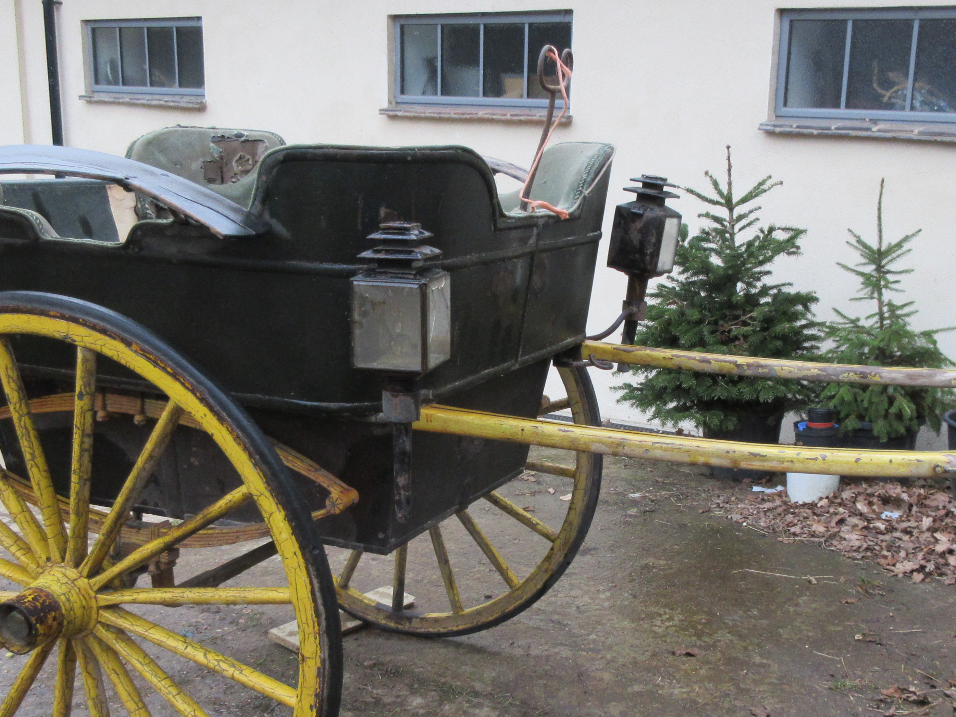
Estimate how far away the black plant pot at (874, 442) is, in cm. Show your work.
Endpoints: (841, 433), (916, 439)
Actual span ≈ 35.3 cm
Span in the image = √((916 − 841)² + (439 − 433)²) = 75 px
Focal length ≈ 1120 px
Distance from the camera = focal length × actual span ÷ span in the image = 1120 × 35.3 ÷ 75 = 527.1 cm
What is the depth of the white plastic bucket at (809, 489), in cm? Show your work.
Endpoints: (785, 484), (839, 487)
Actual span ≈ 24.4 cm
Span in the image = √((839 − 785)² + (487 − 484)²) = 54 px
Distance from the camera = focal length × actual span ÷ span in the image = 1120 × 24.4 ÷ 54 = 506.1 cm
